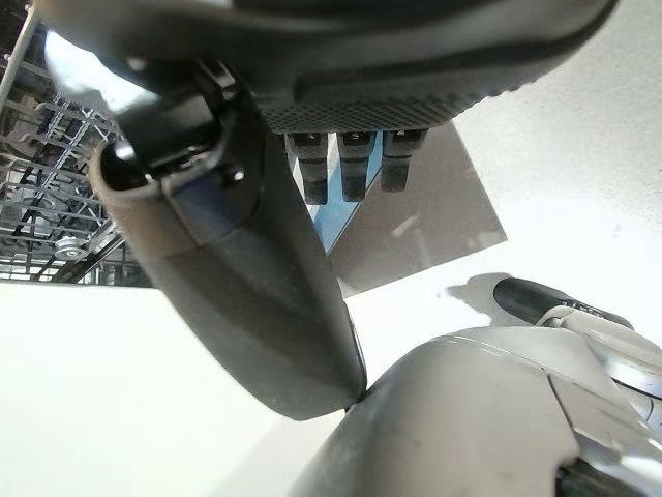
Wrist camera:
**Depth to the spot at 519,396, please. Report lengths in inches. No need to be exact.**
4in

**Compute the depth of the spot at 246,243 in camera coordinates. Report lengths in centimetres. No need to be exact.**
5cm

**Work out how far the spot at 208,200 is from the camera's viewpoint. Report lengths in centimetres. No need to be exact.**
5cm

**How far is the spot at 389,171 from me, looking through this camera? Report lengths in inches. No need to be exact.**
6in

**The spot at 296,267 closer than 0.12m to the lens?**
Yes

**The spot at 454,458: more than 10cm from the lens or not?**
No

